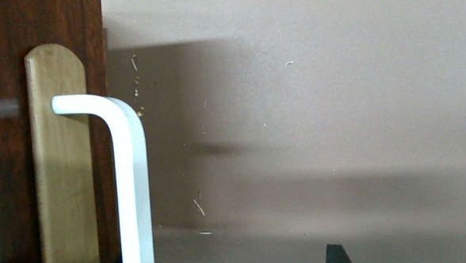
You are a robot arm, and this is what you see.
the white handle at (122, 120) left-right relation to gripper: Left
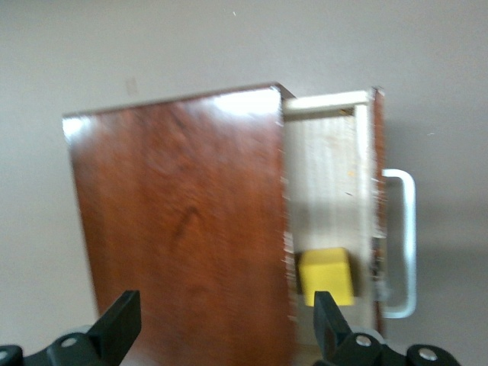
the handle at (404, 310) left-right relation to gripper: Right
